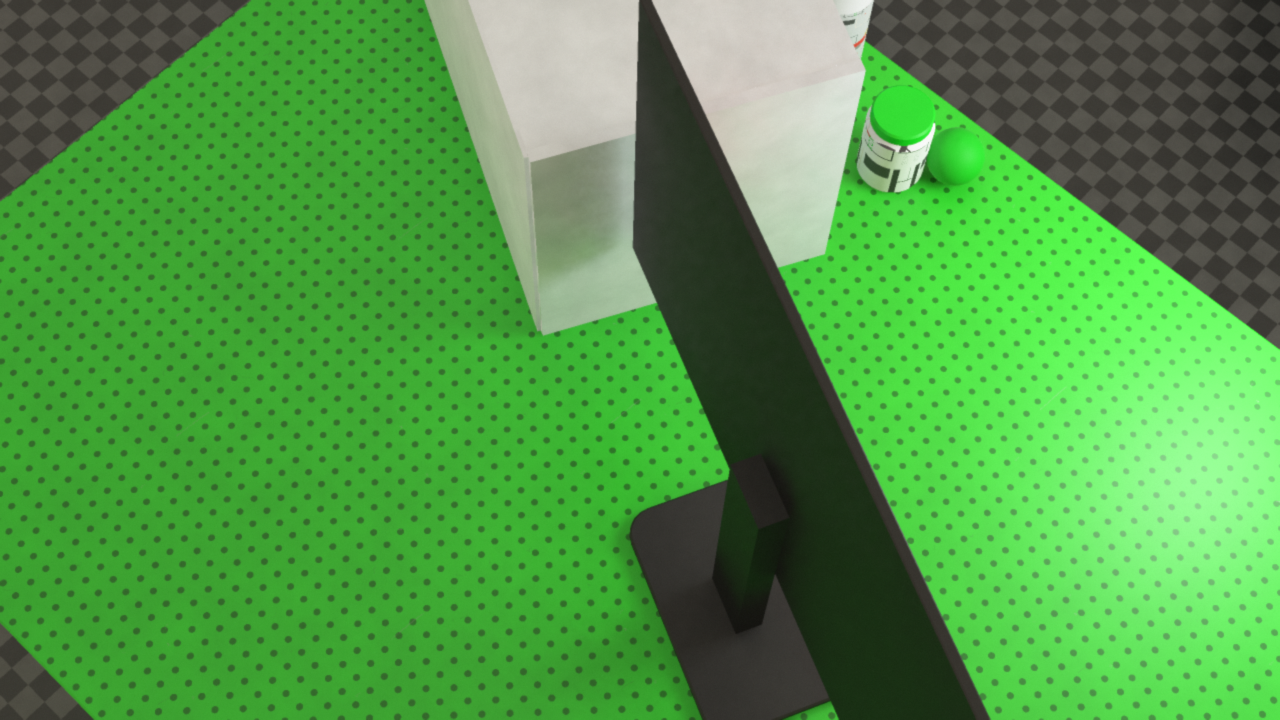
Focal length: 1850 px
- Depth to pixel [333, 226], please. [meters] Leave out the unit.
= 1.80
- How far is pixel [777, 661] beyond the monitor near [787, 474] as seen from the camera (meters)? Leave out the unit.
= 0.26
- please estimate depth for the jar near [896, 138]
[meters] Leave out the unit.
= 1.73
- I need the actual distance from the jar near [896, 138] to the ball near [955, 156], not the on-screen one. [meters] Leave out the unit.
= 0.08
- Can you tell how far the ball near [955, 156] is from the camera (meters)? Leave out the unit.
= 1.78
